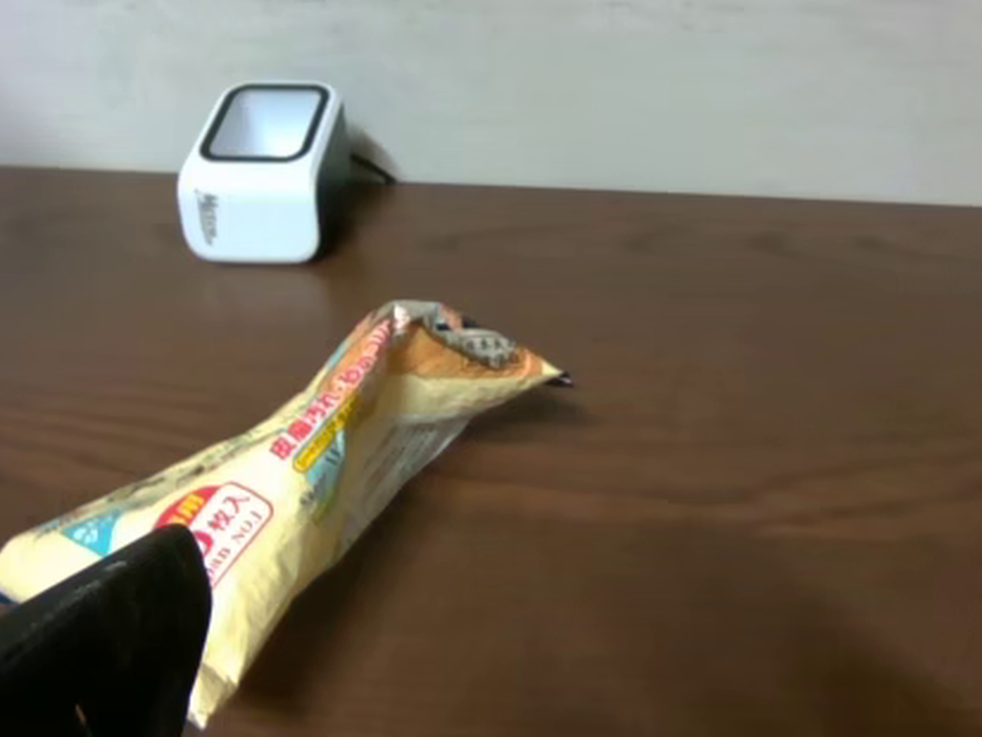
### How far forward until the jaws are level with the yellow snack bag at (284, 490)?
4.7 in

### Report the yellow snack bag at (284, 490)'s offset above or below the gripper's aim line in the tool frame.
down by 3.1 in

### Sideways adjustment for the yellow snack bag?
left by 3.7 in

